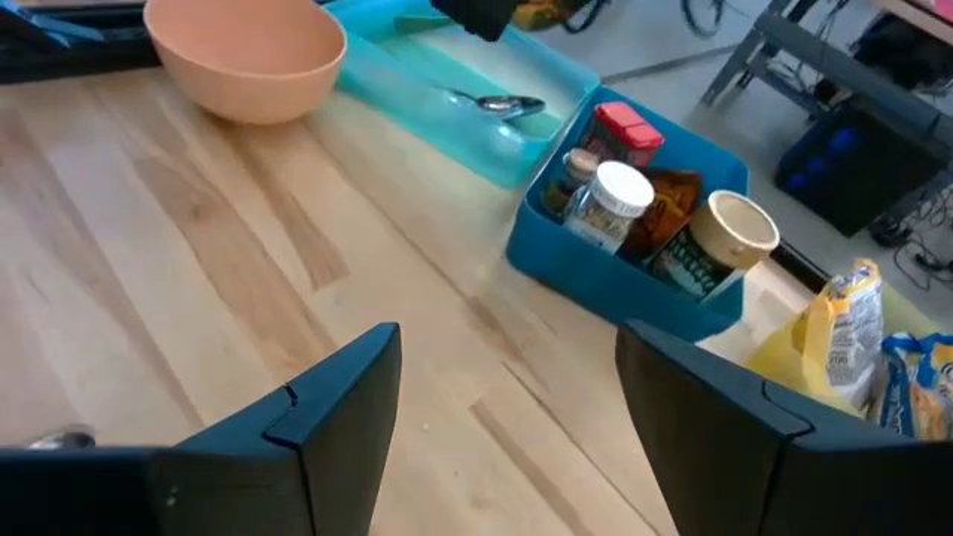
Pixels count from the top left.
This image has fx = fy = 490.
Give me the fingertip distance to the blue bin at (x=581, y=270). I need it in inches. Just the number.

10.9

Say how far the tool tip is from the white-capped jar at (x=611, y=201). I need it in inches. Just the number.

9.7

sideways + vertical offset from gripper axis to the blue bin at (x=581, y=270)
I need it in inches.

right: 2.8 / down: 3.2

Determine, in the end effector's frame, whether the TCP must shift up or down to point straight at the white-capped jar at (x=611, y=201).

down

